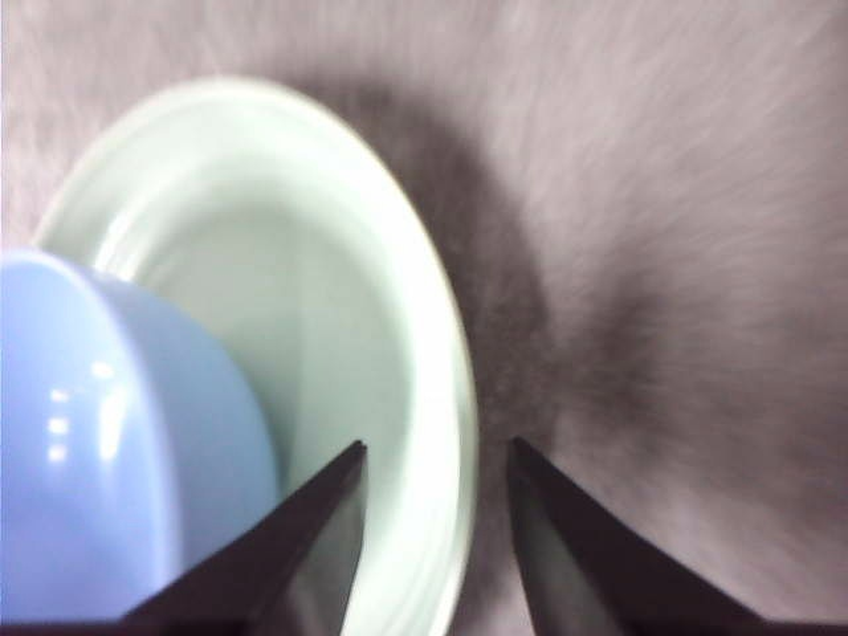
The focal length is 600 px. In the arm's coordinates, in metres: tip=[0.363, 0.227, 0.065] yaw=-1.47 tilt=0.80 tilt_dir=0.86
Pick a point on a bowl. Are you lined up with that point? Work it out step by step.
Bowl: at (101, 529)
Going straight down, the gripper lands at: (476, 456)
Offset right in the image ≈ -0.146 m
Offset up in the image ≈ -0.029 m
Image right, in the arm's axes = (cos(yaw), sin(yaw)) = (cos(-1.47), sin(-1.47)) = (0.101, -0.995)
Image up, in the arm's axes = (-sin(yaw), cos(yaw)) = (0.995, 0.101)
Move = offset right * image right + offset up * image up = -0.146 * (0.101, -0.995) + (-0.029) * (0.995, 0.101) = (-0.044, 0.142) m
New position = tip + move = (0.363, 0.227) + (-0.044, 0.142) = (0.319, 0.369) m
Distance to move = sqrt((-0.044)^2 + 0.142^2) = 0.149 m
Lined up (within 0.02 m)? 0.149 >= 0.02, so no
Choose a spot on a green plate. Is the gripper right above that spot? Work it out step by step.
Green plate: at (231, 198)
Going straight down, the gripper lands at: (476, 456)
Offset right in the image ≈ -0.098 m
Offset up in the image ≈ 0.082 m
Image right, in the arm's axes = (cos(yaw), sin(yaw)) = (cos(-1.47), sin(-1.47)) = (0.101, -0.995)
Image up, in the arm's axes = (-sin(yaw), cos(yaw)) = (0.995, 0.101)
Move = offset right * image right + offset up * image up = -0.098 * (0.101, -0.995) + 0.082 * (0.995, 0.101) = (0.072, 0.106) m
New position = tip + move = (0.363, 0.227) + (0.072, 0.106) = (0.435, 0.333) m
Distance to move = sqrt(0.072^2 + 0.106^2) = 0.128 m
Lined up (within 0.02 m)? 0.128 >= 0.02, so no
